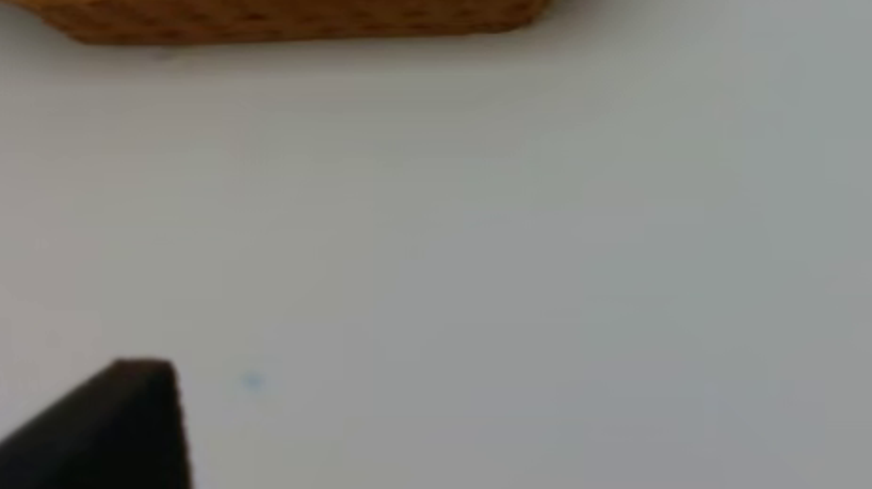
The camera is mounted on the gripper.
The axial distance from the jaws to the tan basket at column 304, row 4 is 37.4cm.
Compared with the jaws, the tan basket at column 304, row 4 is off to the left.
